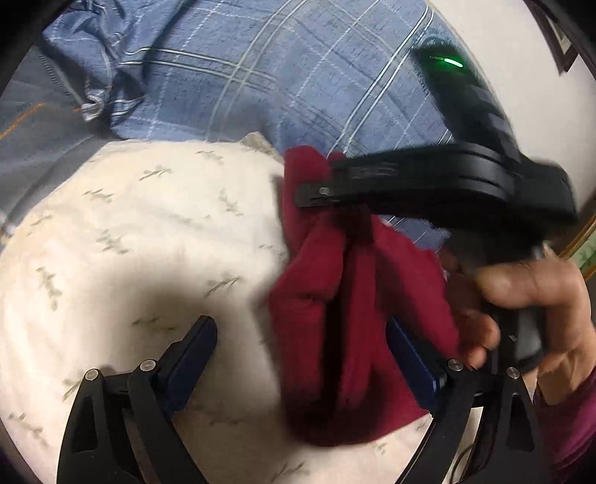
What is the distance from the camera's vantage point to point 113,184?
0.397 feet

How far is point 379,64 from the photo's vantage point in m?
0.212

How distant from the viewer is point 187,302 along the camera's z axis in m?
0.114

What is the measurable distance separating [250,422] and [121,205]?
15.4 centimetres

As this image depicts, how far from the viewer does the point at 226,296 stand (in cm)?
13.0

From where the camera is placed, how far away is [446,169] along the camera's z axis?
6.0 centimetres

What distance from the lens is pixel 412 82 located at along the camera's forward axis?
231 millimetres

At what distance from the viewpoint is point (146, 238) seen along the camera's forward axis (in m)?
0.117

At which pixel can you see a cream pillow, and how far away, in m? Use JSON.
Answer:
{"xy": [149, 230], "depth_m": 0.121}

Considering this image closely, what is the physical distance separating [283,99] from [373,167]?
20.0cm

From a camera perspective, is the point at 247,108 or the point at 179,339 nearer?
the point at 179,339

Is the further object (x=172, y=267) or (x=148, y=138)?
(x=148, y=138)

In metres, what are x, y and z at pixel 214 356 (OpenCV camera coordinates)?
(-0.045, 0.053, 0.106)

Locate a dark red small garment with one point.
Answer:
(346,298)

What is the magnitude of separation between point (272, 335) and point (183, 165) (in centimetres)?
14.9

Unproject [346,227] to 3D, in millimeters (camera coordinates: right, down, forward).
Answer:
(29, -17, 143)

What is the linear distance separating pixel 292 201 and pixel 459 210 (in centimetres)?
12.3

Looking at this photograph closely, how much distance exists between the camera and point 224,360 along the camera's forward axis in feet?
0.351

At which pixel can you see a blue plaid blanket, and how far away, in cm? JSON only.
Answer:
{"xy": [278, 74], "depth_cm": 19.8}

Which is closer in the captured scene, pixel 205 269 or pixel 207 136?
pixel 205 269
